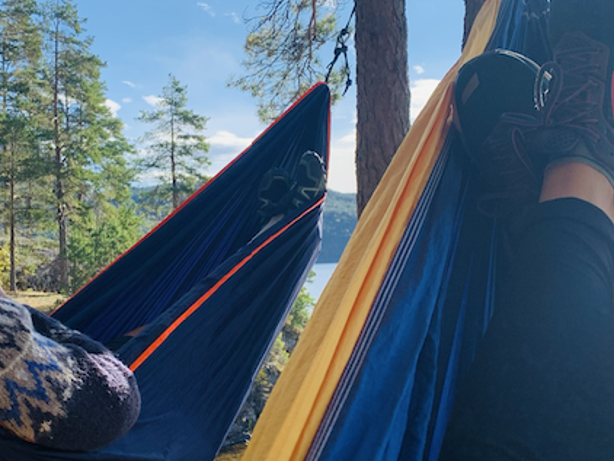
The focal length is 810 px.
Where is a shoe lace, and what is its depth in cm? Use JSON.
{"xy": [572, 85], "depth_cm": 80.8}
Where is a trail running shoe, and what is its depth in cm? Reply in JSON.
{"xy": [499, 122], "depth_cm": 79.8}
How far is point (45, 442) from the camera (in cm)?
66.5
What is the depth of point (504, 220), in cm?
82.3
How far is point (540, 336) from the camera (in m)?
0.644
